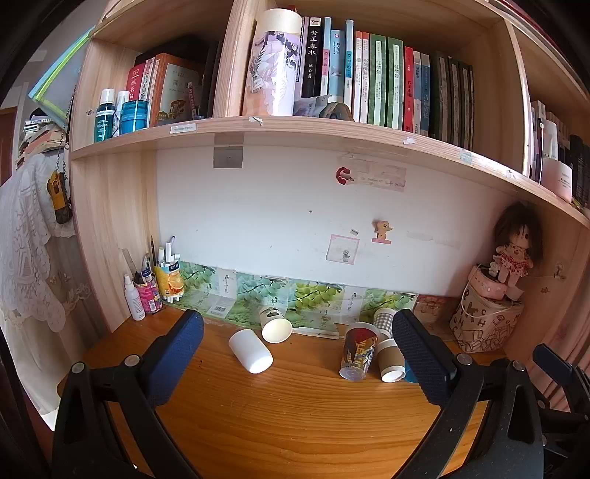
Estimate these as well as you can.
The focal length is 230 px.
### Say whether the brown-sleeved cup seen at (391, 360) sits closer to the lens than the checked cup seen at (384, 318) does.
yes

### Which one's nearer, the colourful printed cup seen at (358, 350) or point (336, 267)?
the colourful printed cup seen at (358, 350)

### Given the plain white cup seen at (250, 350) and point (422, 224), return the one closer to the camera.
the plain white cup seen at (250, 350)

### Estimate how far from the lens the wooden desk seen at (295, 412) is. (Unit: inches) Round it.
13 inches

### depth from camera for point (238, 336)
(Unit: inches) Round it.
18 inches

